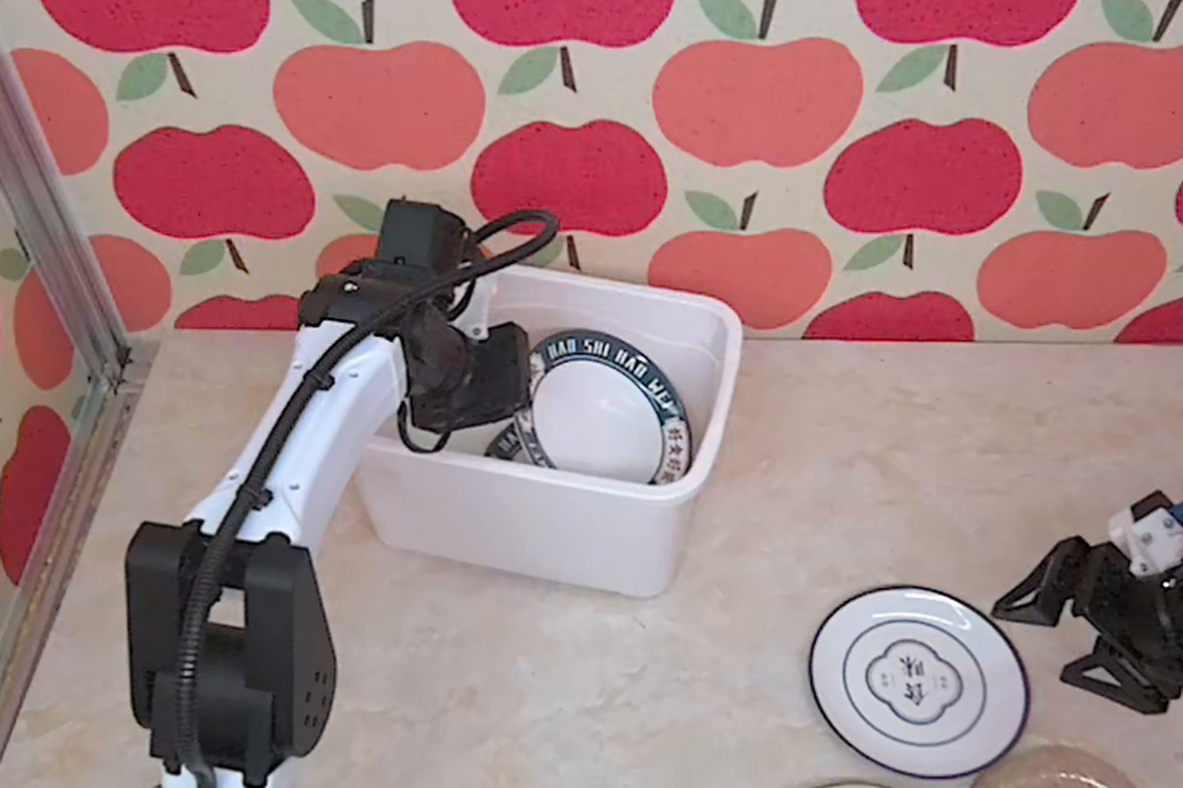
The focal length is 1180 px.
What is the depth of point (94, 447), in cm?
121.7
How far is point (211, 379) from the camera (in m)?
1.22
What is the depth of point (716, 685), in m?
0.98
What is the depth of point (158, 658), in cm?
60.3
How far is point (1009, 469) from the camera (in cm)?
114.4
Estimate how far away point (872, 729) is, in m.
0.96
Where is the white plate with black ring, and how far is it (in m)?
(922, 682), 0.985 m
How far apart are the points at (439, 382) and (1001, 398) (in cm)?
62.5
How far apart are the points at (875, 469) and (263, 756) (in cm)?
70.2
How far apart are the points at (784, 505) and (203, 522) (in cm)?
62.5
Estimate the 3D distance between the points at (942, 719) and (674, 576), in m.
0.25
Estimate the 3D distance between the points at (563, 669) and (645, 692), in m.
0.07
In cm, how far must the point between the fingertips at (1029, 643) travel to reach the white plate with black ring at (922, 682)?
11.9
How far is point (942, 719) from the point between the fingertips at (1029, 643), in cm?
11.2
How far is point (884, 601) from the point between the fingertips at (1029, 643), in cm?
15.6
